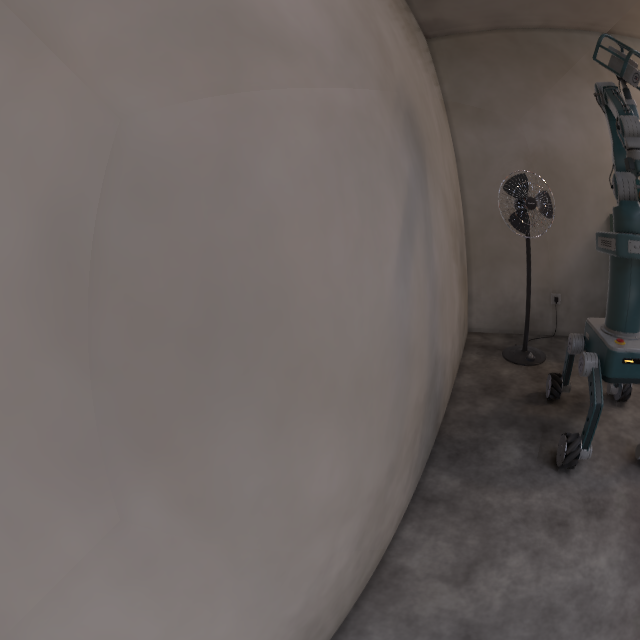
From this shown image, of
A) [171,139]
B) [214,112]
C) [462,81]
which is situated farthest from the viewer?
[462,81]

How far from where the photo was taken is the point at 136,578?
127 millimetres

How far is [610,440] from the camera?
2.441 feet

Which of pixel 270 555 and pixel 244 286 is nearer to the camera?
pixel 244 286

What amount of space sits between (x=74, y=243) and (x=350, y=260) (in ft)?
1.052

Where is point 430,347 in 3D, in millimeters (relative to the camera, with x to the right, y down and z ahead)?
(338, 84, 861)

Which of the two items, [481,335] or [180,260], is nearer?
[180,260]

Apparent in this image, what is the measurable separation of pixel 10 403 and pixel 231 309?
0.168m

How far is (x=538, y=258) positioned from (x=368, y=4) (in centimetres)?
204.2

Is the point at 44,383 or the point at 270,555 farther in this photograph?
the point at 270,555

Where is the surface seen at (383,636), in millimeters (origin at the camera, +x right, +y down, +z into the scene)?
(151, 753, 400)

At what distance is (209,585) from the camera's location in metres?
0.181

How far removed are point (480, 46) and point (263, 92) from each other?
8.749 feet

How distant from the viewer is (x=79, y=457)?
0.116 metres

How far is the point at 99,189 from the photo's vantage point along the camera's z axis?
0.409ft

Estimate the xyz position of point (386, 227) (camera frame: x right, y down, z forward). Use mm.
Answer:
(119, -165, 502)

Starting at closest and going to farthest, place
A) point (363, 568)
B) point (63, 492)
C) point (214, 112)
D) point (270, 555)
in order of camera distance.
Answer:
point (63, 492) < point (214, 112) < point (270, 555) < point (363, 568)

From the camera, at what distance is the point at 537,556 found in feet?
1.570

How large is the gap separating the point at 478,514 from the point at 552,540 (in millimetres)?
275

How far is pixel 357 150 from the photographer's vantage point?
0.401 meters

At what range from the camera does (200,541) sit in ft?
0.599

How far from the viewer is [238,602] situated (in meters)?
0.207

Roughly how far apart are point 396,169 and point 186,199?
52.1 centimetres
